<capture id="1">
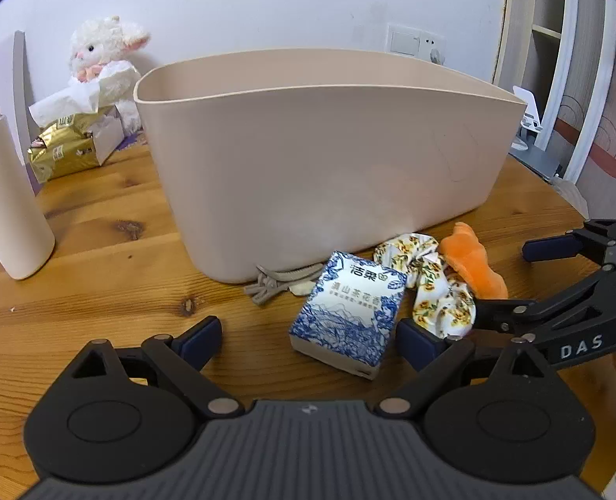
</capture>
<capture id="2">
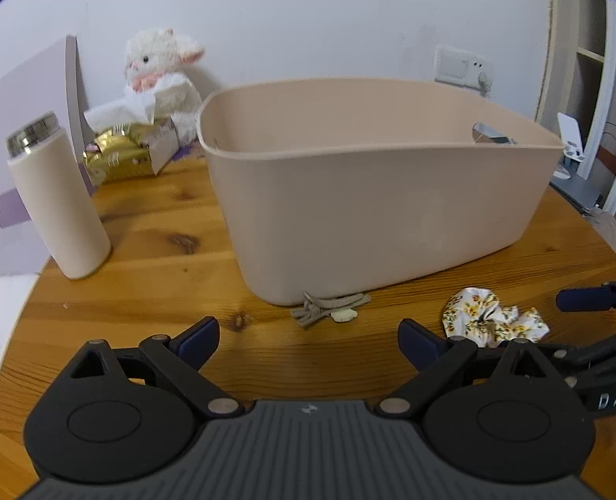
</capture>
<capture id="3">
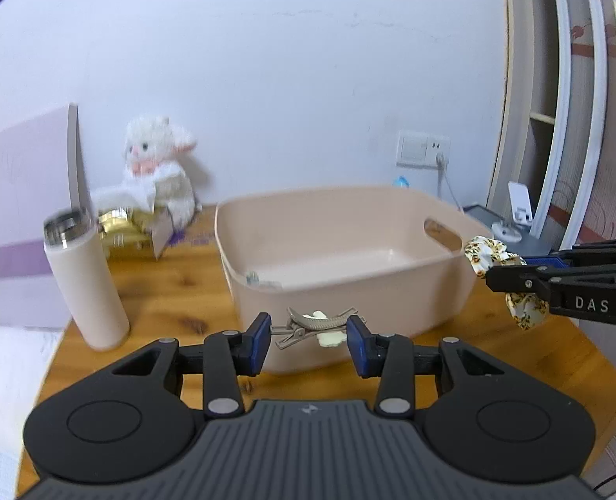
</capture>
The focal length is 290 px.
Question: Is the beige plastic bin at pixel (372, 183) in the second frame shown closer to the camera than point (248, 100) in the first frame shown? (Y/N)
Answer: N.

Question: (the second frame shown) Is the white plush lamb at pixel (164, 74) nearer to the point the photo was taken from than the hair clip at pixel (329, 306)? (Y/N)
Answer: N.

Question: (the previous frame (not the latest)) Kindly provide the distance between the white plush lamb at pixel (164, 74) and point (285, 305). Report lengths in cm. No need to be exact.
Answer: 44

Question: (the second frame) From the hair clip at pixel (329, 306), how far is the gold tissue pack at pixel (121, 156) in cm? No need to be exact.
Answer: 37

